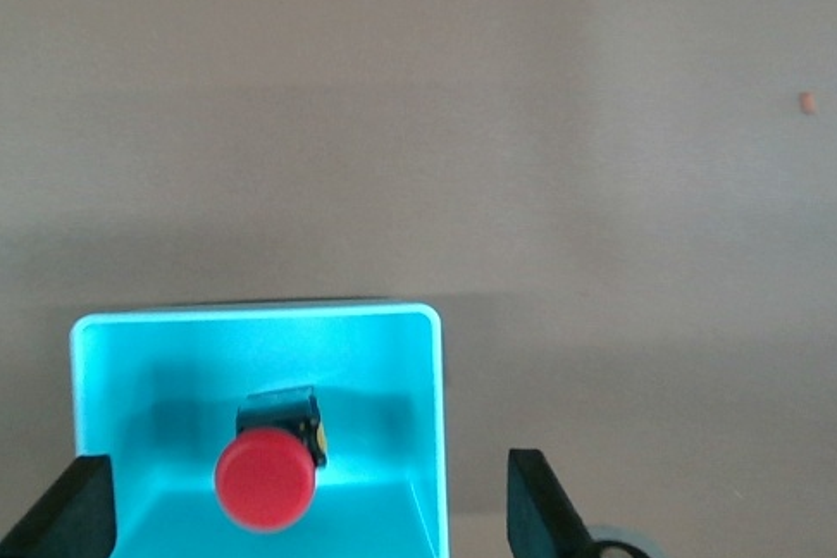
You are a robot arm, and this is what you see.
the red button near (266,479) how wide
37 millimetres
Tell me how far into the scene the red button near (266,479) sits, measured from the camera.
251 millimetres
